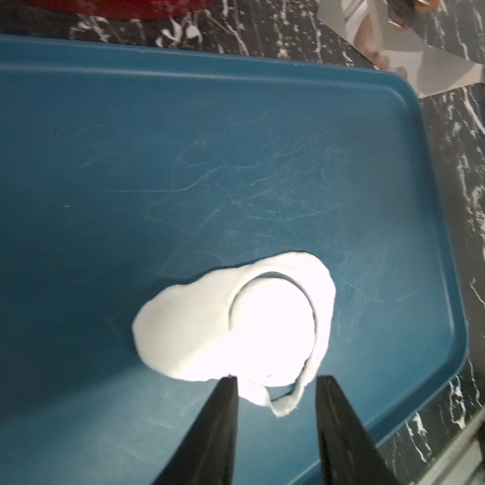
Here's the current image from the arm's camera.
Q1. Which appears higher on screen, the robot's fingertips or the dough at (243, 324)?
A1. the dough at (243, 324)

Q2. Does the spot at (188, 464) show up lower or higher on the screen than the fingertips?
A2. lower

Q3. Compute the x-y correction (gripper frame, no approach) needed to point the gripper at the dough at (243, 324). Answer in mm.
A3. left by 22 / down by 30

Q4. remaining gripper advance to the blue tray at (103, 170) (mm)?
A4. 77

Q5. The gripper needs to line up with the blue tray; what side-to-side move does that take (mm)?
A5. left by 91

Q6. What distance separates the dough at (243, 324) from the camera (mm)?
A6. 164

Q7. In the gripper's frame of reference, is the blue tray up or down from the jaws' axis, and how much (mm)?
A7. up by 53

